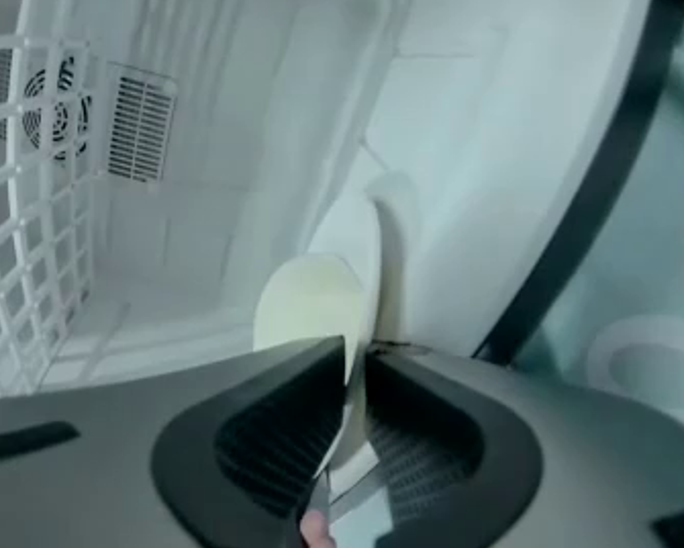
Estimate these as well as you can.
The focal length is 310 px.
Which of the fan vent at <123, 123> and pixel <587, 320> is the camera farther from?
the fan vent at <123, 123>
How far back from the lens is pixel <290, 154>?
242 mm
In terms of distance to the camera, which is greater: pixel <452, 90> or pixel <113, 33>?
pixel <113, 33>
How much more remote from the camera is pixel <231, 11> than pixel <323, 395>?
63 mm
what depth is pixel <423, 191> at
128 mm
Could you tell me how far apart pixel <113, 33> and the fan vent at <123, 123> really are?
74 mm
